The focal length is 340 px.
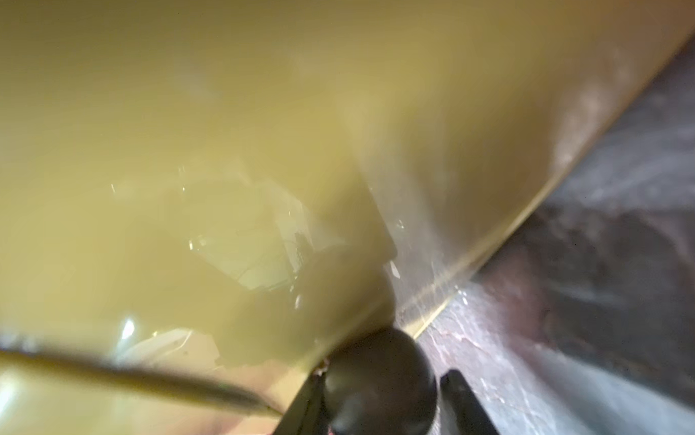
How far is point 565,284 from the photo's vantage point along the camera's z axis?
0.065 metres

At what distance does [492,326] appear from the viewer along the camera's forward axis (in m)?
0.098

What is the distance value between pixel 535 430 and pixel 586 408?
0.097 feet

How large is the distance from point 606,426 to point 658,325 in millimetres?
31

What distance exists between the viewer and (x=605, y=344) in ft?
0.201

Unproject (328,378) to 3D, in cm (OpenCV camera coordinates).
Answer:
(-0.4, 3.6, 8.7)

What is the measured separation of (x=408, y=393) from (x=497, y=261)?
0.036 meters

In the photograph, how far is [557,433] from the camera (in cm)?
8.6

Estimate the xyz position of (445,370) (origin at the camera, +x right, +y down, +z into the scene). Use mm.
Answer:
(42, 60, 147)

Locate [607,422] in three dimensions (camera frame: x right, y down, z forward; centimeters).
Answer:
(5.4, 3.9, 6.8)

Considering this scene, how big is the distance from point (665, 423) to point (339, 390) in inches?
2.47

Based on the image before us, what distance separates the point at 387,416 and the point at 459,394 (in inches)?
0.71

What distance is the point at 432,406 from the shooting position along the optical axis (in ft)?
0.277

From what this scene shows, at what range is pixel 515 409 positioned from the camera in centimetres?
10.2

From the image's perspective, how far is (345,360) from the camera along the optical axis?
3.38 inches

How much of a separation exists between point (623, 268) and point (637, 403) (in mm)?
26

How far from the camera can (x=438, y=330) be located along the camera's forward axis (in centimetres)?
13.7

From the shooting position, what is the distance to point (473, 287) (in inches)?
3.91
